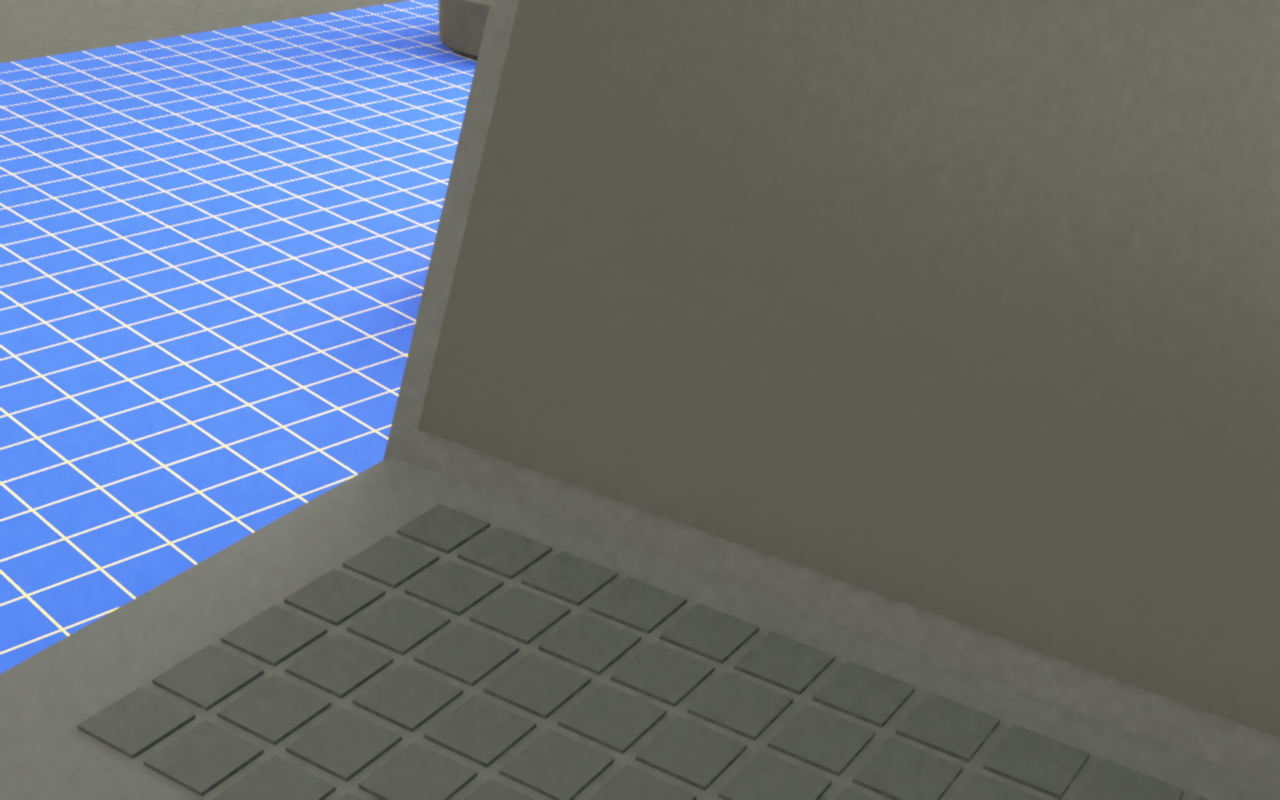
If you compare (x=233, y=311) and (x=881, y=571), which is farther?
(x=233, y=311)

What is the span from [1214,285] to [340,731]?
0.20m

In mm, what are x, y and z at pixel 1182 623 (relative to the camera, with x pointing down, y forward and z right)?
(45, 332, 109)

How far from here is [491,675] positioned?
34.7cm

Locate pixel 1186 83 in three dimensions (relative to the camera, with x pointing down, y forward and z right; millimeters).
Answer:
(-64, 334, 111)

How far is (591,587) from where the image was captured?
14.86 inches

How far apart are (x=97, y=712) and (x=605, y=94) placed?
0.18 metres

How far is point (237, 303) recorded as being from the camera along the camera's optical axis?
1.817 ft

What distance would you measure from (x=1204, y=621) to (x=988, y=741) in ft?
0.16

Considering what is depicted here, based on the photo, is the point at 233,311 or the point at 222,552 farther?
the point at 233,311

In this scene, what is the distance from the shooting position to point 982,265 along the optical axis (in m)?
0.35

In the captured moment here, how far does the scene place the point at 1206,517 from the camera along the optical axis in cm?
33.0

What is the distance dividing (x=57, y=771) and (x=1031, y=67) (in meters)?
0.24

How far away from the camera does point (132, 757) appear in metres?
0.32

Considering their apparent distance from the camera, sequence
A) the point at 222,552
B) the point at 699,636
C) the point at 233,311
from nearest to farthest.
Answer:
1. the point at 699,636
2. the point at 222,552
3. the point at 233,311

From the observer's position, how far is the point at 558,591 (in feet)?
1.23

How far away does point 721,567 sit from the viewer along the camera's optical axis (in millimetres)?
384

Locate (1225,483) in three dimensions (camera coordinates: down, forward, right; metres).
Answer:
(0.017, 0.328, 0.117)

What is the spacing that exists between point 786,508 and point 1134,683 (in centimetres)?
8.5

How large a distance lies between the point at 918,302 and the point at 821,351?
0.03 meters

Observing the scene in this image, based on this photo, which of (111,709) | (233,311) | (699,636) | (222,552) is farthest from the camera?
(233,311)

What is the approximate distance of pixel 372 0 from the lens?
429.8 centimetres

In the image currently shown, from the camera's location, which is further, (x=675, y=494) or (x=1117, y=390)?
(x=675, y=494)
